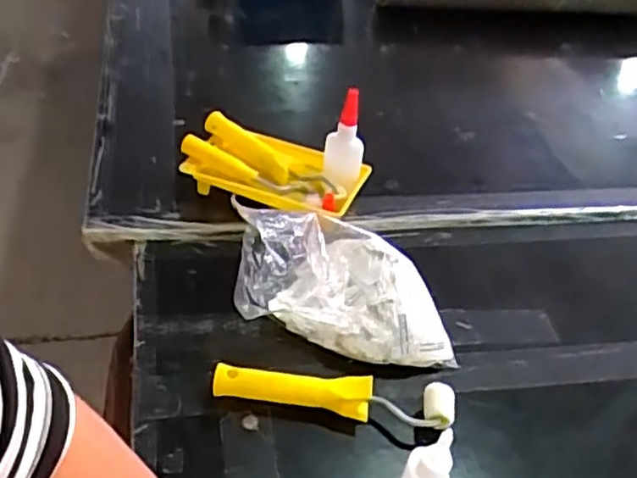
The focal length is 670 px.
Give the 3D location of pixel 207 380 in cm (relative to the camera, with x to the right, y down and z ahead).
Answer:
(-9.6, 12.3, 58.4)

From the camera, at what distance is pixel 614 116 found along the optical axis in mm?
1062

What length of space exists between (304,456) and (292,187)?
32.6 centimetres

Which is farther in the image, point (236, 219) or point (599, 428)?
point (236, 219)

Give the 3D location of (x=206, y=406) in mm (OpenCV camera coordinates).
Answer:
(-95, 141, 567)

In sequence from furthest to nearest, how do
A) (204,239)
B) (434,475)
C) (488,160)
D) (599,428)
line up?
(488,160) > (204,239) > (599,428) > (434,475)

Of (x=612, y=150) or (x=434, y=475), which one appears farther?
(x=612, y=150)

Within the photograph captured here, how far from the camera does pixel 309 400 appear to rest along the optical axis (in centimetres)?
56.5

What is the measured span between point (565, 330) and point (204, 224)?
1.325ft

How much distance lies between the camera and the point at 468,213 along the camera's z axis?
81.2cm

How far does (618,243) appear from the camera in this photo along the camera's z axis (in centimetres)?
79.3

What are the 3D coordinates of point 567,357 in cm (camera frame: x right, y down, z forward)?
(24.4, 11.6, 65.7)

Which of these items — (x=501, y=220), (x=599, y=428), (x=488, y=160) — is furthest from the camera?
(x=488, y=160)

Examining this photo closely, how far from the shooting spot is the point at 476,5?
1.288 metres

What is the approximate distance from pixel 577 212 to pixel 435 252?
206 millimetres

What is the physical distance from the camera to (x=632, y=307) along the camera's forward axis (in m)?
0.730

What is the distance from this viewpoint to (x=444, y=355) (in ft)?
2.028

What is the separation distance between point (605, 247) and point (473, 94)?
1.245 ft

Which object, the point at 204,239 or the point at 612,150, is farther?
the point at 612,150

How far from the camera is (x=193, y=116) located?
3.104ft

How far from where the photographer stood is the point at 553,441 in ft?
1.918

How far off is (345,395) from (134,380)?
0.601ft

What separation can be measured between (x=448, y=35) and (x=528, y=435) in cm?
92.6
